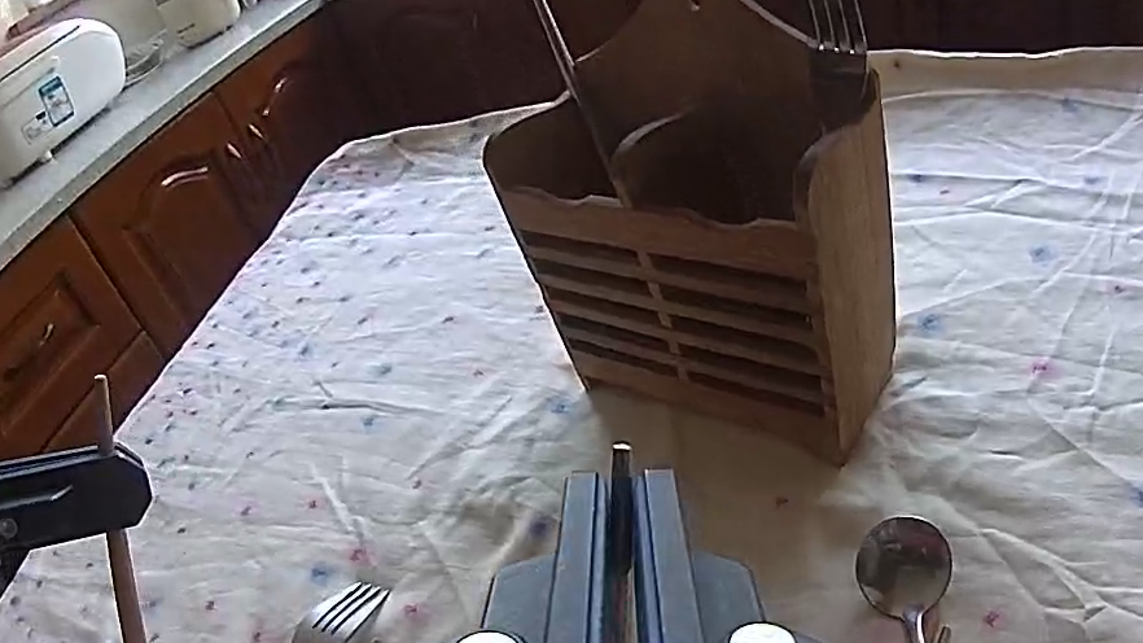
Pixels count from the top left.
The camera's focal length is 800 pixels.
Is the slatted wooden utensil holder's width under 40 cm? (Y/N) Y.
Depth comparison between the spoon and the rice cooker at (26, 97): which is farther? The rice cooker.
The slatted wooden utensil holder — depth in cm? 28.9 cm.
